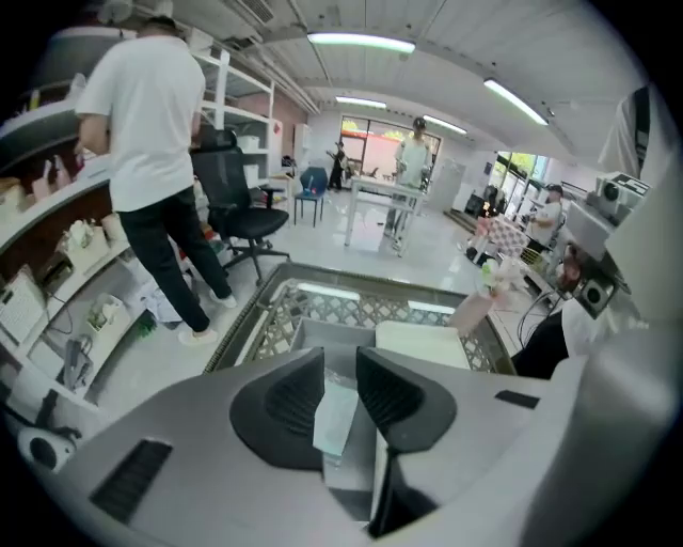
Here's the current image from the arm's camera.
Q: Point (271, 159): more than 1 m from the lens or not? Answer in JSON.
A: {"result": true}
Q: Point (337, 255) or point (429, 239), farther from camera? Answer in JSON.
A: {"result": "point (429, 239)"}
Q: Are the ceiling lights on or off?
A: They are on.
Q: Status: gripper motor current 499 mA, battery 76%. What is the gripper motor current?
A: 499 mA
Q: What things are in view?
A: A black gripper, a glass-topped table, office chairs, shelves with baskets, a white table, ceiling lights and several people.
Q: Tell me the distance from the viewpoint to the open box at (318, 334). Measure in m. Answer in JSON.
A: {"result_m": 0.27}
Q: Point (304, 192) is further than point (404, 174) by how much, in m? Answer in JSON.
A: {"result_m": 0.37}
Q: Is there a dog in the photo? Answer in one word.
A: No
